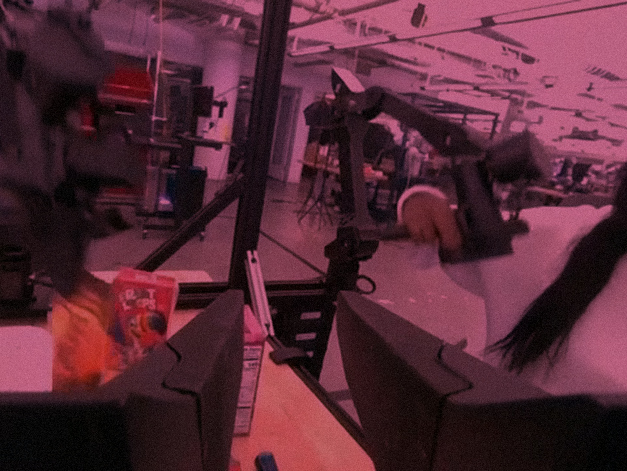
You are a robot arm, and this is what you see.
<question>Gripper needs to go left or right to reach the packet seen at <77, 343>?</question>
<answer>Left.</answer>
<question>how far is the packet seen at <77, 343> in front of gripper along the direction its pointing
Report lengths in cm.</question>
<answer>22.8 centimeters.</answer>
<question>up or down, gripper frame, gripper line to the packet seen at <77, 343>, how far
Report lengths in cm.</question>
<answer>Down 16.2 centimeters.</answer>
